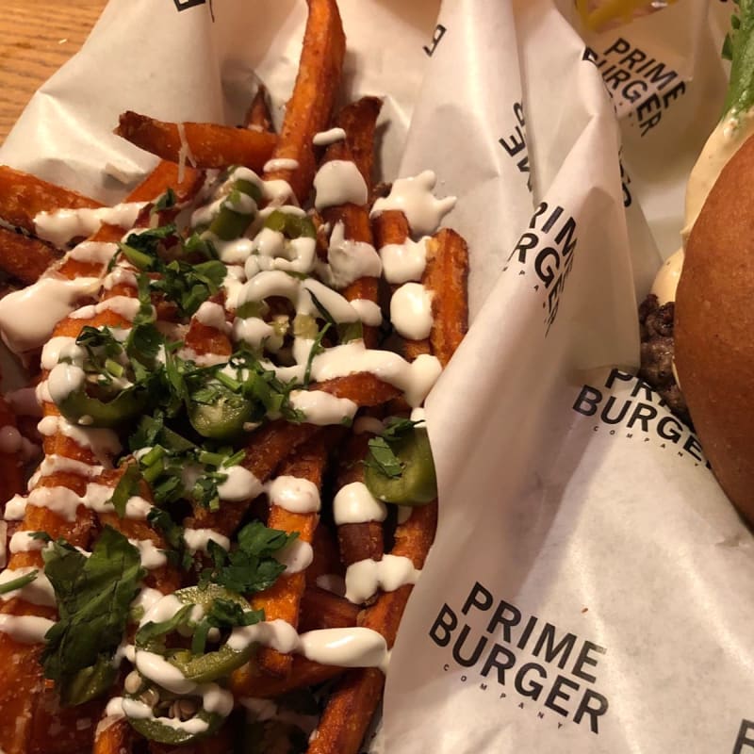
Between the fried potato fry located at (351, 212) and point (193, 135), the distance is 4.7cm.
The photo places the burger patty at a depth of 34.2cm.
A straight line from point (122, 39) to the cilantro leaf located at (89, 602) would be 18.1cm long.
